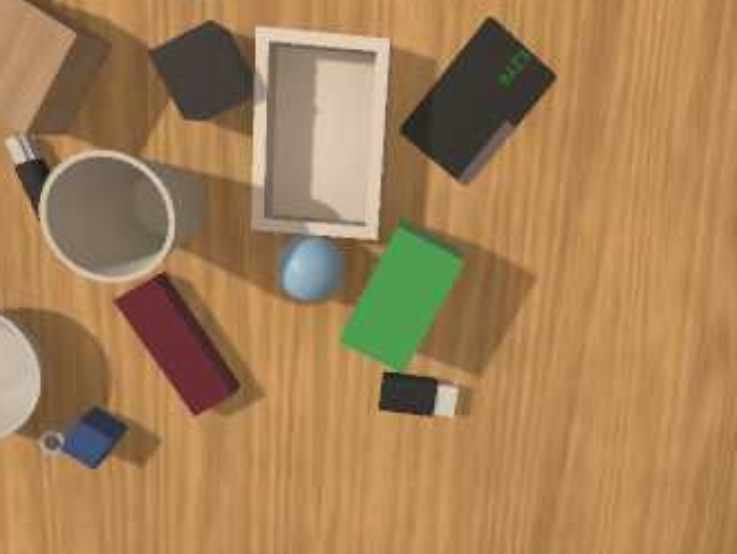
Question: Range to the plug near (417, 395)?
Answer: 446 millimetres

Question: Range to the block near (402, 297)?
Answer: 398 millimetres

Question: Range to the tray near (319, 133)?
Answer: 430 millimetres

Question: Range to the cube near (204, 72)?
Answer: 393 millimetres

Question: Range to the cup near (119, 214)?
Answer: 430 millimetres

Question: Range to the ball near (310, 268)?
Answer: 408 millimetres

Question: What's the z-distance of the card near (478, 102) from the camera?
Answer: 421 millimetres

